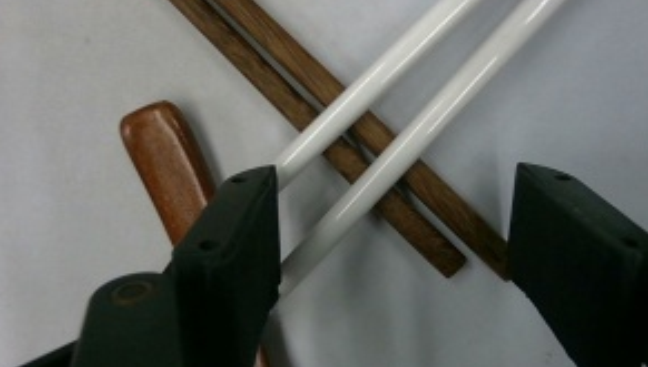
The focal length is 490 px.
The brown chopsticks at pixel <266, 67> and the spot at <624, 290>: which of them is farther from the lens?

I'd go with the brown chopsticks at pixel <266, 67>.

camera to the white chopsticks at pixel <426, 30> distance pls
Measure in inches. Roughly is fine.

That's 4 inches.

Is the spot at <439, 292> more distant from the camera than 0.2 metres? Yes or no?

No

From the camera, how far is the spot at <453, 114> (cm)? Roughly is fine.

11 centimetres, roughly.

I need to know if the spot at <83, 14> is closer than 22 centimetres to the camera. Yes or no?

Yes

